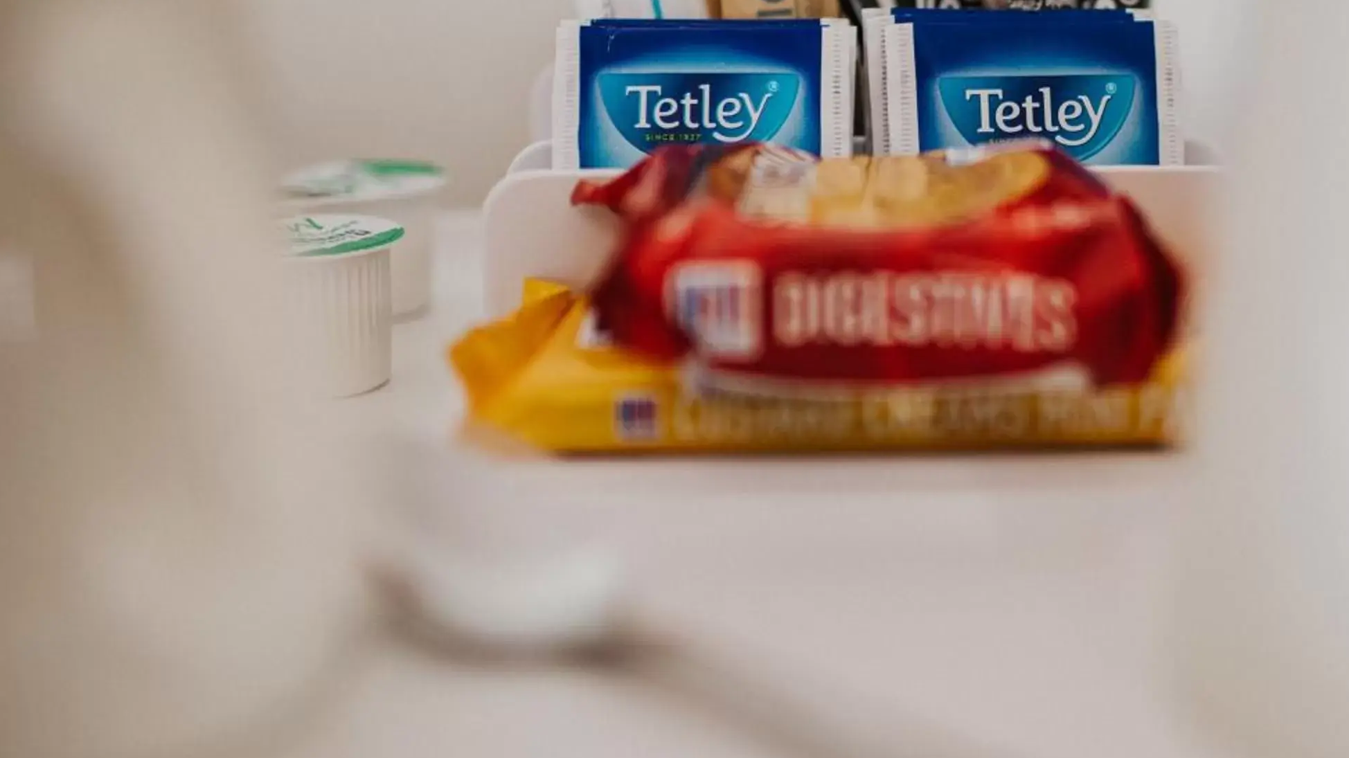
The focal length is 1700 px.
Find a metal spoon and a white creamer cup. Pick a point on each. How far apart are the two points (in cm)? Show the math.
Metal spoon: at (799, 725), depth ~ 21.4 cm
White creamer cup: at (342, 299), depth ~ 34.7 cm
Difference across the image ~ 11.3 cm
Depth difference = 34.7 - 21.4 = 13.3 cm
Straight-line distance = sqrt(difference across the image**2 + depth difference**2) = sqrt(11.3**2 + 13.3**2) = 17.5 cm
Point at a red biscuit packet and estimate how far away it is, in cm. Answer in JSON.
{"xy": [882, 270], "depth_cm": 28.6}
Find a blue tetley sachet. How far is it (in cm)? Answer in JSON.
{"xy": [699, 88], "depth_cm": 41.7}
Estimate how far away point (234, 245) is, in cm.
20.2
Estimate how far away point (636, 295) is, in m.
0.289
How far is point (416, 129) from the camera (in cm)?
63.1
